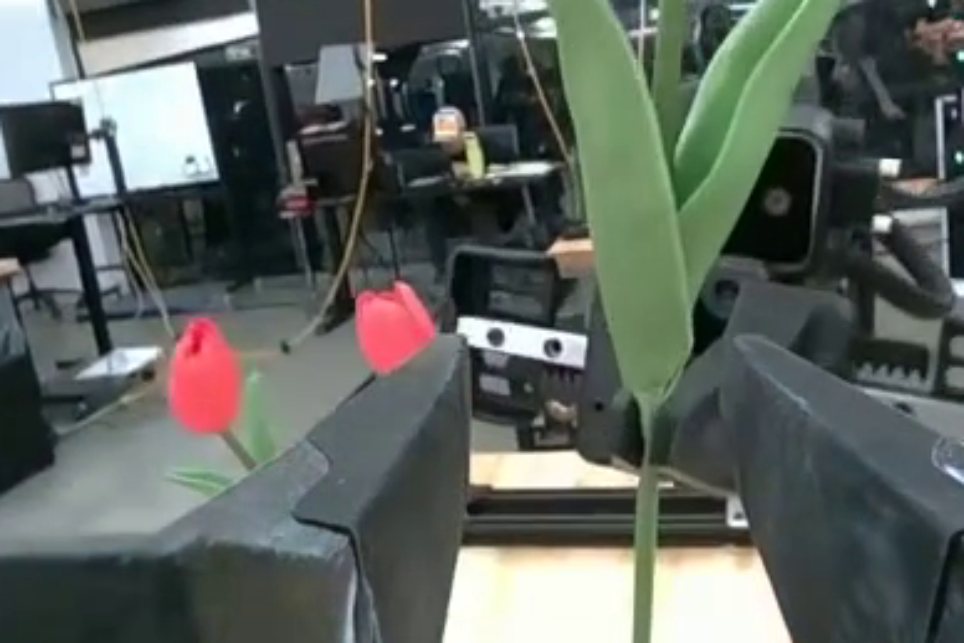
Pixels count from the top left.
Of the broad green leaf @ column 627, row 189 or the flower @ column 207, row 381, which would a right-moving sweep hit last?
the broad green leaf
Suppose the image is a map with north at the bottom. Is the flower @ column 207, row 381 north of the broad green leaf?
yes
Suppose a depth sensor read the broad green leaf as exactly as far away as the flower @ column 207, row 381, and the reading for the flower @ column 207, row 381 was accurate. Was the reading for the broad green leaf too low or too high?
too high
If a second camera were placed far out along the first camera's view direction, facing back at it, which object would it see as more distant, the broad green leaf or the flower @ column 207, row 381?
the broad green leaf
If the left half of the photo were blacked out, could you still see the broad green leaf?
yes
